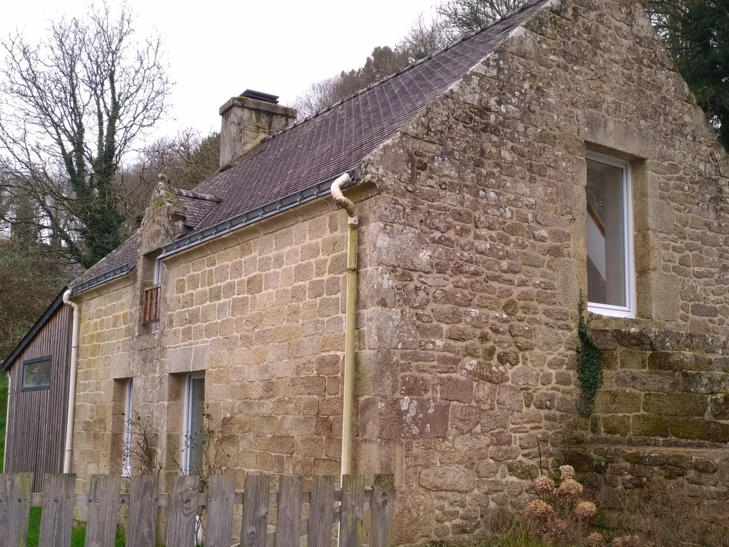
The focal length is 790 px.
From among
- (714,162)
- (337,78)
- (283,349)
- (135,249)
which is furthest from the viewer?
(337,78)

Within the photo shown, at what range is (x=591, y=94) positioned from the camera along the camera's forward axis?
28.0 feet

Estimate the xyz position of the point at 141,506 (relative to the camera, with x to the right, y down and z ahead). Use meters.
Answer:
(-1.32, 1.38, 4.65)

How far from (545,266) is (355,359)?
90.4 inches

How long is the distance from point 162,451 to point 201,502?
15.8ft

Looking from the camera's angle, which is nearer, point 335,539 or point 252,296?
point 335,539

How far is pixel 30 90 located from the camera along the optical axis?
81.4 ft

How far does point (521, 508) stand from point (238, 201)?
17.2 feet

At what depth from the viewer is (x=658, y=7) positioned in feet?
72.4

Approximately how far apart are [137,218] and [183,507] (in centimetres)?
1997

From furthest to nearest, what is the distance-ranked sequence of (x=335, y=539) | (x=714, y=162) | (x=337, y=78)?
1. (x=337, y=78)
2. (x=714, y=162)
3. (x=335, y=539)

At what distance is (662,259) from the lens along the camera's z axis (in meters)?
8.68

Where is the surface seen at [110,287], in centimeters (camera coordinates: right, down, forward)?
(-372, 22, 1173)

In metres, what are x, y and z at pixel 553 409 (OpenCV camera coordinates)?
(1.85, 1.33, 7.53)

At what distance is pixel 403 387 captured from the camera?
6.55 metres

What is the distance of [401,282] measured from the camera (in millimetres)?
6729

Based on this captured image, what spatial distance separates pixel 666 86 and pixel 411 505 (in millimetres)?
5981

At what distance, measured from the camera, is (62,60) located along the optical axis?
2537cm

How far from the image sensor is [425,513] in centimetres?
650

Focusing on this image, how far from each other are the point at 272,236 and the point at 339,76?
28569 millimetres

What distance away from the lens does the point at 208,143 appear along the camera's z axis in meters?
27.3

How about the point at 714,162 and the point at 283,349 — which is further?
the point at 714,162

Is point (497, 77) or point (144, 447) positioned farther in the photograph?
point (144, 447)
